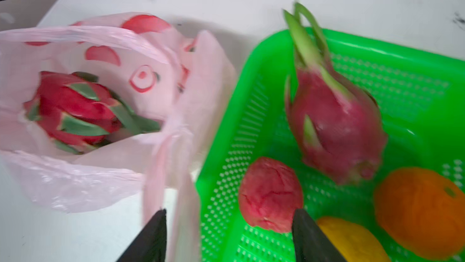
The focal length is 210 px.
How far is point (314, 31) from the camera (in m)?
0.226
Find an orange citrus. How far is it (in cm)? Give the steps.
Location: (425, 213)
Edge pixels: (397, 241), (454, 184)
Apparent size = √((454 − 397)² + (241 − 184)²) = 81 px
Physical size ≈ 7.1 cm
Depth = focal length × physical size / apparent size = 210 × 7.1 / 81 = 18.4 cm
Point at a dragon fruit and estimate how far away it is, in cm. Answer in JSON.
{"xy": [333, 114], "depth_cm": 20.3}
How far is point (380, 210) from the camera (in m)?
0.219
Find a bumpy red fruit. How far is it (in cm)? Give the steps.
Location: (270, 194)
Edge pixels: (240, 184), (302, 207)
Apparent size = √((302 − 240)² + (207 − 184)²) = 66 px
Physical size ≈ 6.5 cm
Depth = focal length × physical size / apparent size = 210 × 6.5 / 66 = 20.7 cm
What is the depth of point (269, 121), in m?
0.292
